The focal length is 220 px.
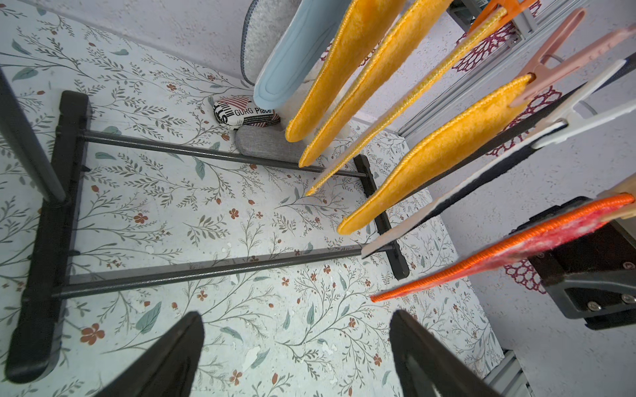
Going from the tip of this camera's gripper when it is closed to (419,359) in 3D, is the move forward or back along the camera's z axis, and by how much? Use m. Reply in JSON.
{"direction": "back", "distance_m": 0.026}

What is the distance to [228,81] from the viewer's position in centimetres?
49.6

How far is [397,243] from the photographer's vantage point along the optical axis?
587 millimetres

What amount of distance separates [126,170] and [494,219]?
3.112 feet

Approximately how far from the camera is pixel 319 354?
337 millimetres

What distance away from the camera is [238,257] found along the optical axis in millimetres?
340

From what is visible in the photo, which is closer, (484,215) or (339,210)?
(339,210)

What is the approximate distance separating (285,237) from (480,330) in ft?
2.043

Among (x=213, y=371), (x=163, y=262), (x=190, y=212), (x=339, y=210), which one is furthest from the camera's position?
(x=339, y=210)

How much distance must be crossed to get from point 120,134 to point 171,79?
150 mm

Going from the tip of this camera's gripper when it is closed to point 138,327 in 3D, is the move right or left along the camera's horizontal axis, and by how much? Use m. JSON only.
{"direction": "left", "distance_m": 0.183}

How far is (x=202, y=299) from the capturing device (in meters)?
0.291

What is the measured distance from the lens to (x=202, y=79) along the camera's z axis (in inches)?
18.06

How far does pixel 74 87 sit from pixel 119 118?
70mm

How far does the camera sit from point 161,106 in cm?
38.5

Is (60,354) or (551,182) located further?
(551,182)

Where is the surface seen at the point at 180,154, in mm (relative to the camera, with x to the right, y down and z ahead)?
(-198, -65, 360)

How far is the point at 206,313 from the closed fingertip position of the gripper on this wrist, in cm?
24.6

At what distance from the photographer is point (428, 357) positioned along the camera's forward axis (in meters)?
0.066

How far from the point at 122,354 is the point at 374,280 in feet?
1.328

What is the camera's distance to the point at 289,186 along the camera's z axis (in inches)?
17.59

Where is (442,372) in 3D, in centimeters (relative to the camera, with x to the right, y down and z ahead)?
(3.8, 4.5, 6.1)

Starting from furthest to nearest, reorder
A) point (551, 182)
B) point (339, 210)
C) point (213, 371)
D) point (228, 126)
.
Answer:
point (551, 182) → point (339, 210) → point (228, 126) → point (213, 371)

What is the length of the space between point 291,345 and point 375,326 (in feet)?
0.578

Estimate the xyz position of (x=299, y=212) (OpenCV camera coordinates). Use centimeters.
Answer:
(-0.7, 2.9, 43.4)

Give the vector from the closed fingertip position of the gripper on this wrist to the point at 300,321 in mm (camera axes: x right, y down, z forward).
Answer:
(-3, 131, 249)

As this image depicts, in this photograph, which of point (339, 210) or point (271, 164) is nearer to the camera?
point (271, 164)
